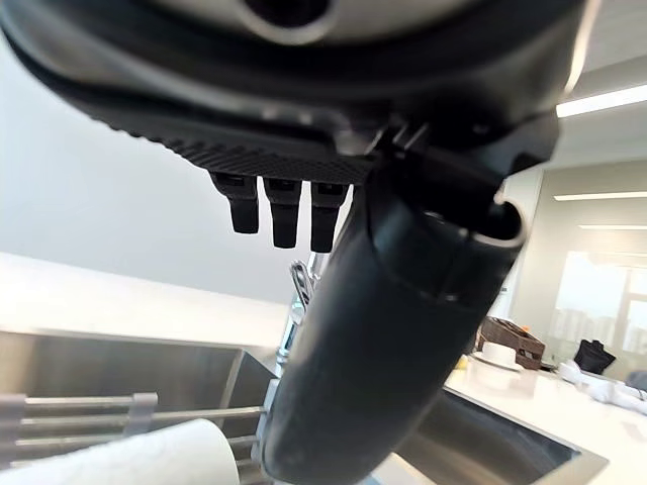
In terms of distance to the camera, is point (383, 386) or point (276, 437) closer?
point (383, 386)

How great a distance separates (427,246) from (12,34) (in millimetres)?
75

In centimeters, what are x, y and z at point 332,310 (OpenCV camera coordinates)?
(-0.1, 1.4, 7.6)

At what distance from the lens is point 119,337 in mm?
420

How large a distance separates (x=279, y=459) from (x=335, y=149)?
113mm

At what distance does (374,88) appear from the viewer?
0.166ft

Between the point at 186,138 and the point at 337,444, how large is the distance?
100 mm

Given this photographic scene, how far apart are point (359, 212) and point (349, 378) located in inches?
1.63

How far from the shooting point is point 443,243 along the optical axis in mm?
61

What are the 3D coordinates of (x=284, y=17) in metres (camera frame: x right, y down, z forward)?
(-0.008, -0.035, 0.045)

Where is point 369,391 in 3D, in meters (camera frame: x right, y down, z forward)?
(0.008, 0.035, 0.078)

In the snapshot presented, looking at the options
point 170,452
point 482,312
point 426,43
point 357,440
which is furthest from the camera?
point 170,452

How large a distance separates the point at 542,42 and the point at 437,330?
0.182 ft

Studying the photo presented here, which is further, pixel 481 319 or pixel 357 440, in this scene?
pixel 357 440

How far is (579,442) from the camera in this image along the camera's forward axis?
0.441m

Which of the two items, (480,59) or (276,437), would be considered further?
(276,437)

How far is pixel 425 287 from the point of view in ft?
0.211

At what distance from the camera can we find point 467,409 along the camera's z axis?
1.828 ft

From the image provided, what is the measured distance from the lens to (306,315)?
0.089 m

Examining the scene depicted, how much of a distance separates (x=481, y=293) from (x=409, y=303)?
1.5 centimetres

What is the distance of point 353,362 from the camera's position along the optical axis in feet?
0.248

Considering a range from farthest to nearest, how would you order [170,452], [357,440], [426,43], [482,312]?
[170,452] → [357,440] → [482,312] → [426,43]

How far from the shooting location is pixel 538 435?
1.528 ft
